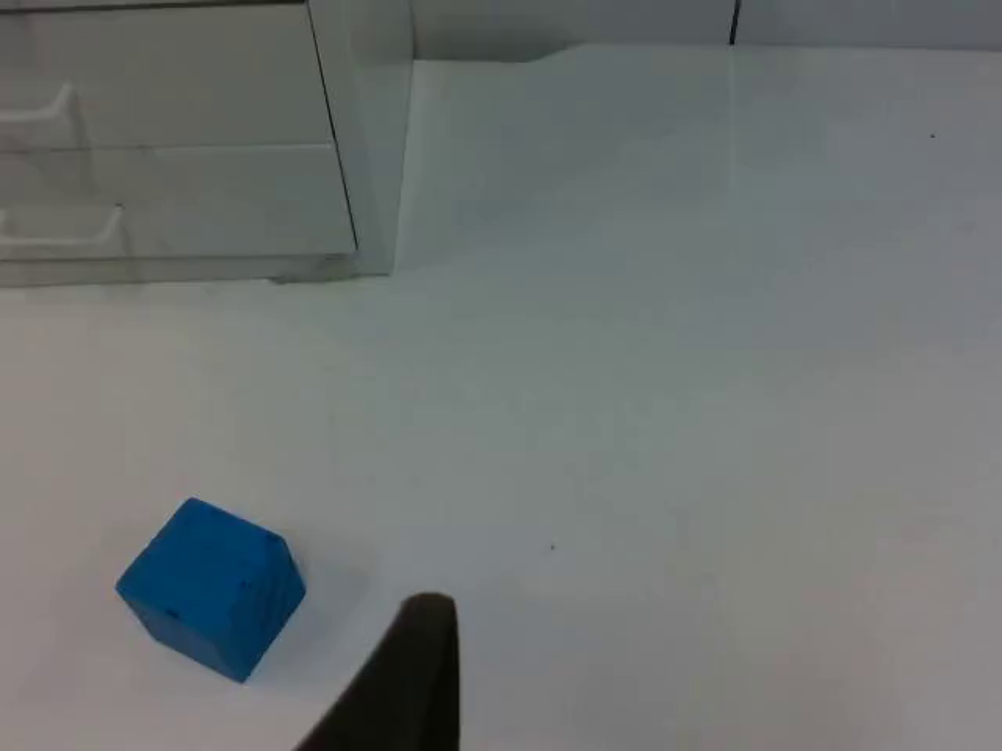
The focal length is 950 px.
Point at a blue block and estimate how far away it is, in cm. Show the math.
Location: (213, 587)
Endpoints: (151, 541), (280, 631)
Size in the image = √((280 − 151)² + (631 − 541)²) = 157 px
Actual size ≈ 6.7 cm
Depth = focal length × actual size ÷ size in the image = 950 × 6.7 ÷ 157 = 40.5 cm
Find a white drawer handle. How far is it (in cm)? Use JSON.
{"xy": [54, 110], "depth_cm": 47.4}
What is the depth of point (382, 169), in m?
0.55
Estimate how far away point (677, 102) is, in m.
0.66
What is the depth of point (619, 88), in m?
0.68
